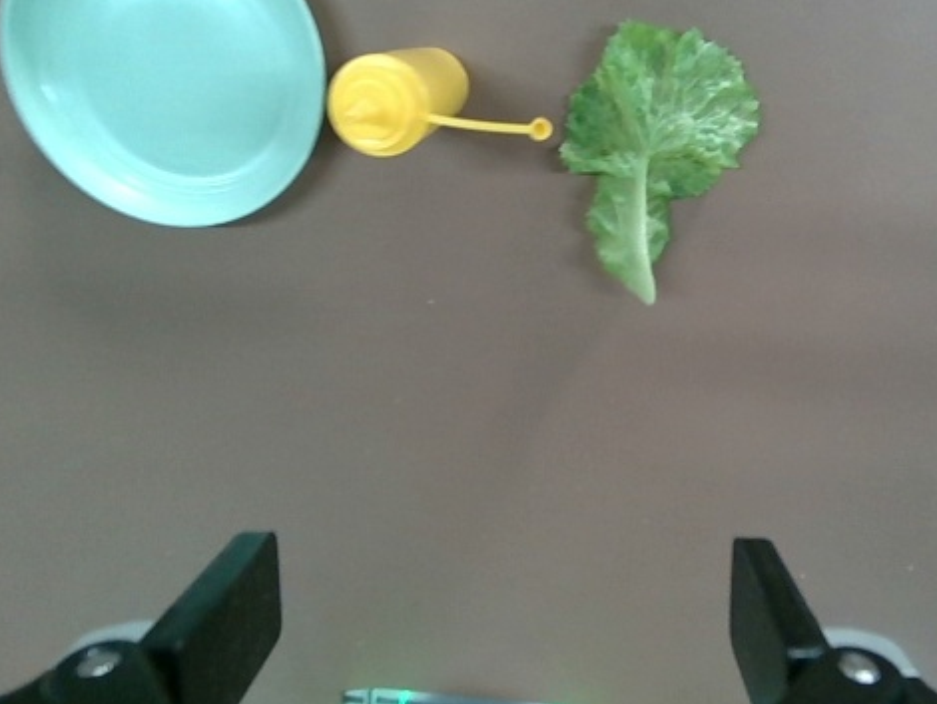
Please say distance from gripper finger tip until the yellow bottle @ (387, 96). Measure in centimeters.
24.5 cm
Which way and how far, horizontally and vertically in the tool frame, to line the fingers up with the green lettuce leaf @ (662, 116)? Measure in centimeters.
right 7.6 cm, up 12.1 cm
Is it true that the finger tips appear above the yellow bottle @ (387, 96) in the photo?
no
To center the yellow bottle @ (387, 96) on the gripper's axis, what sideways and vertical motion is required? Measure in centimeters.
left 6.7 cm, up 11.8 cm
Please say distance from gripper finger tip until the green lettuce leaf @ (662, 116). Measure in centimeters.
36.2 cm
